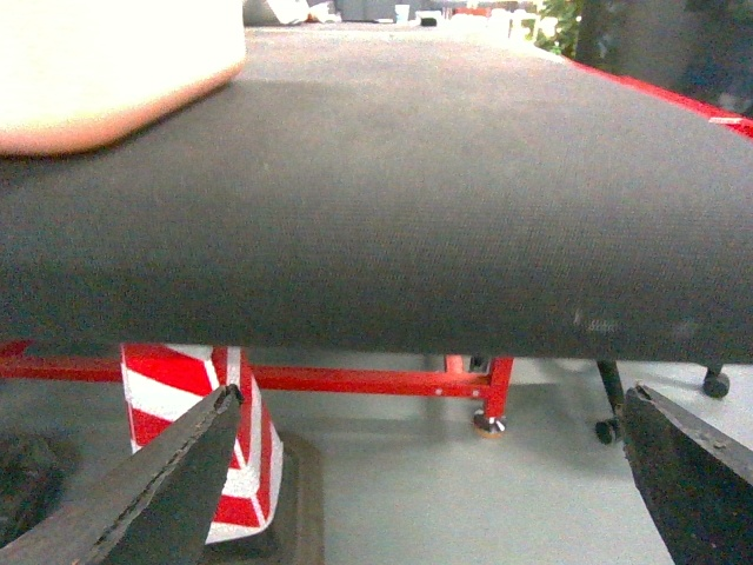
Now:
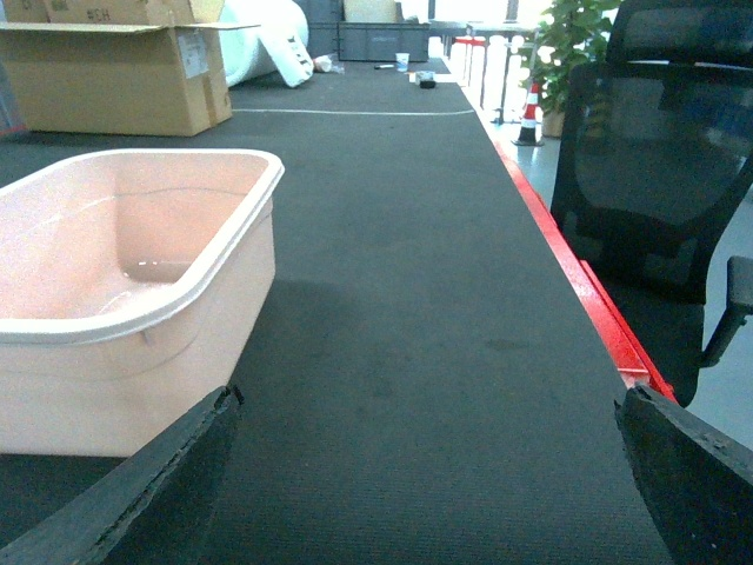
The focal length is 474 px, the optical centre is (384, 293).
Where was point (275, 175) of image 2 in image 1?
out of view
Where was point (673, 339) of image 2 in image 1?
hidden
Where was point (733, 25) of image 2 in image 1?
out of view
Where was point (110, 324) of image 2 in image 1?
out of view
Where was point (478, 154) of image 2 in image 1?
[487, 41]
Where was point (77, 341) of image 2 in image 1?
out of view
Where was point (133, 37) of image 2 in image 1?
out of view
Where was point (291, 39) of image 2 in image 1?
out of view
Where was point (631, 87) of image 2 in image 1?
out of view
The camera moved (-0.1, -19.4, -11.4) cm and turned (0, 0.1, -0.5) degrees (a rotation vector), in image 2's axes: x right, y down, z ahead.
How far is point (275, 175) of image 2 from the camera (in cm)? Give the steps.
Same point in image 1: out of view, so can't triangulate
Depth ≈ 45.0 cm
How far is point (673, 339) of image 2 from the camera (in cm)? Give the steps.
Same point in image 1: hidden, so can't triangulate
Depth ≈ 108.3 cm
